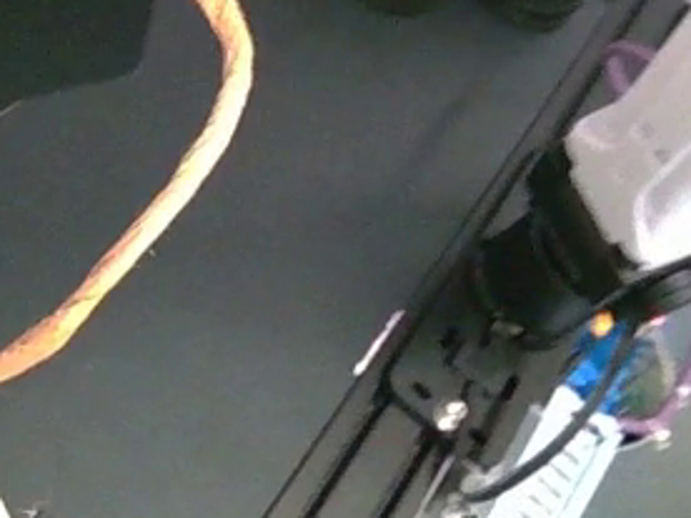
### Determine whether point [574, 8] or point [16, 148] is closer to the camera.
Point [16, 148].

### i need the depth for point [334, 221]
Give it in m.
~0.517 m.

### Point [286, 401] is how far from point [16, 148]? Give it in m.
~0.176 m.

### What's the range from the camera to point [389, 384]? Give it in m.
~0.484 m.

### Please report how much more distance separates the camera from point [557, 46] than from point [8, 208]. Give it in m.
~0.202 m.

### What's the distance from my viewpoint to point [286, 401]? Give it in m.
~0.465 m.

